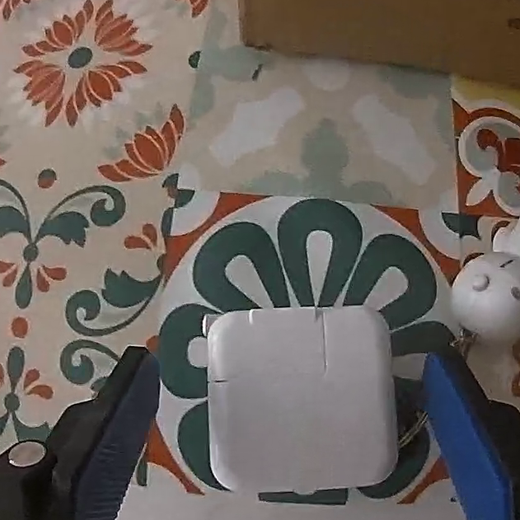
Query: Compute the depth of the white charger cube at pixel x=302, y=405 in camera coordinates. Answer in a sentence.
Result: The camera is 4.3 in from the white charger cube at pixel x=302, y=405.
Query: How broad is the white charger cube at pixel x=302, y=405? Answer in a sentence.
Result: I'd say 1.7 in.
